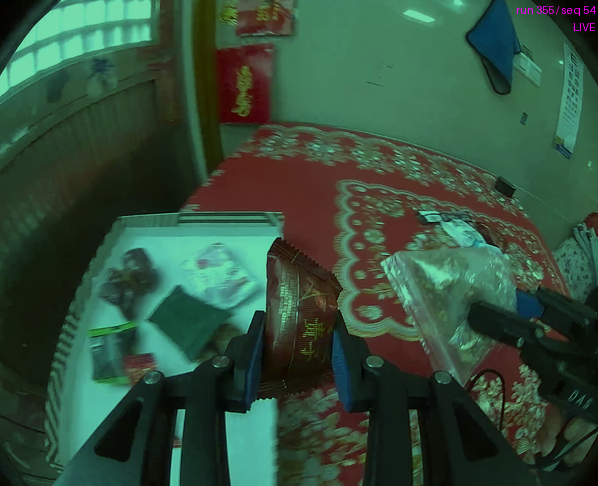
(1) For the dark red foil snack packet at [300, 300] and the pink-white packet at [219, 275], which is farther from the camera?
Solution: The pink-white packet
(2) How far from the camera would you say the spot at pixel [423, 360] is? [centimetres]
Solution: 18.0 cm
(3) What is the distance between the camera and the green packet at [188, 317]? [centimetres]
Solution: 17.0 cm
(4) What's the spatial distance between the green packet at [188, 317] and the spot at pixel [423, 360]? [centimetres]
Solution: 22.0 cm
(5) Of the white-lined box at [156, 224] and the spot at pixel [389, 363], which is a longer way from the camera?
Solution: The white-lined box at [156, 224]
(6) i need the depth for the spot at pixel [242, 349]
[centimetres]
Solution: 8.4 cm
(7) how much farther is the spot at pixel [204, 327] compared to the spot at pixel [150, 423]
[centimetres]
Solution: 11.9 cm
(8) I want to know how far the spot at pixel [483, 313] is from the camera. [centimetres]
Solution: 9.7 cm
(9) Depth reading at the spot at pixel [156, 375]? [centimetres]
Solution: 6.2 cm
